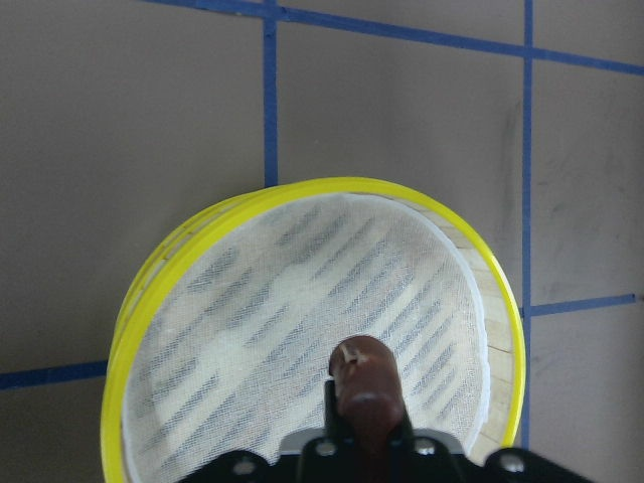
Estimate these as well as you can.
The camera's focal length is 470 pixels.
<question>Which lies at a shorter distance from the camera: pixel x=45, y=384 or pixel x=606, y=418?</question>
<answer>pixel x=45, y=384</answer>
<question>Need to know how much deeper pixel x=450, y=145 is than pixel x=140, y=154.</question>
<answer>0.091 m</answer>
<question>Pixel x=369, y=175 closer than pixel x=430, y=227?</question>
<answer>no</answer>
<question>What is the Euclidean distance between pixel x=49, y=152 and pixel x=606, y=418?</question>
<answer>0.552 m</answer>
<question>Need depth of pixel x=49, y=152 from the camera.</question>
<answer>0.280 m</answer>
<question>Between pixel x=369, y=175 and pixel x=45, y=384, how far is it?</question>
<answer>0.261 m</answer>
